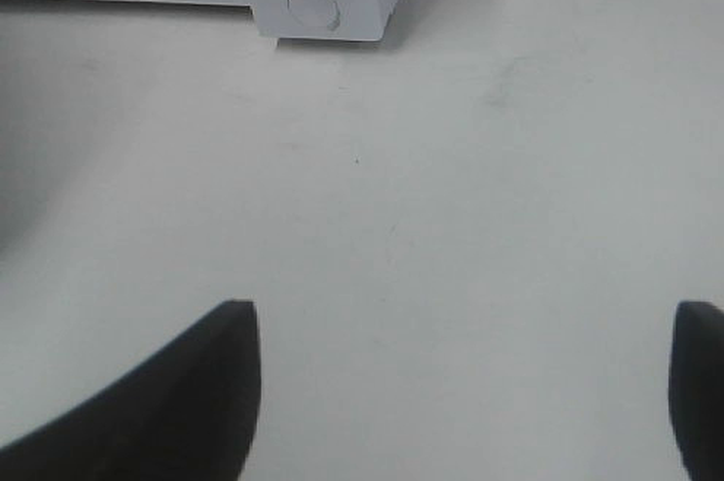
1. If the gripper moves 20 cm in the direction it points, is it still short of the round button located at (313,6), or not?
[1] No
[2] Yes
[2] Yes
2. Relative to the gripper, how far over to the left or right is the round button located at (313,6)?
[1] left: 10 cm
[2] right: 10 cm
[1] left: 10 cm
